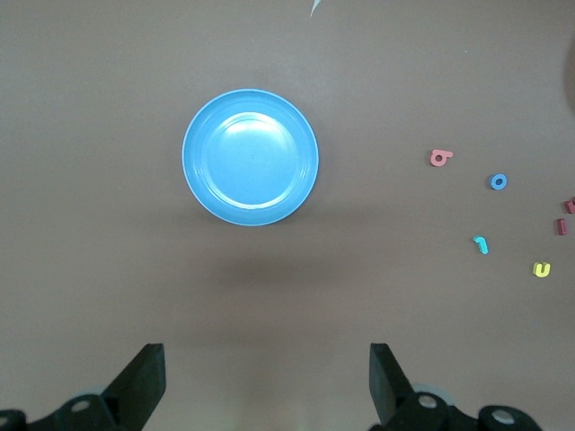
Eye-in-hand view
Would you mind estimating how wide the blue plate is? 19.6 cm.
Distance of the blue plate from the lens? 52.2 cm.
